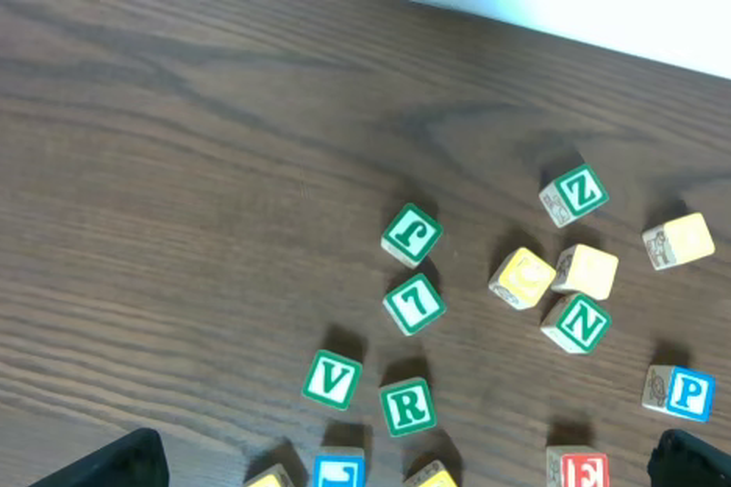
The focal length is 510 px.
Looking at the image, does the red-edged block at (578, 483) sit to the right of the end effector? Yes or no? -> yes
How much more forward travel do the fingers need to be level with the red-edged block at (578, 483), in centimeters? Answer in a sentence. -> Depth-wise, along the approach, the red-edged block at (578, 483) lies in front of the fingers by 16.1 centimeters.
